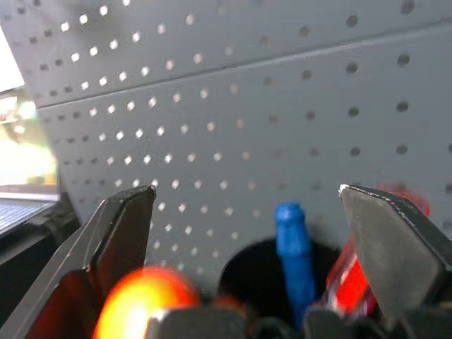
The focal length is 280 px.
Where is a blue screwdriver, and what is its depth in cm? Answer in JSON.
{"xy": [294, 247], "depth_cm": 16.7}
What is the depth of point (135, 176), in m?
0.28
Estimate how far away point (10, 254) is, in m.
0.41
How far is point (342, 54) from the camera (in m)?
0.16
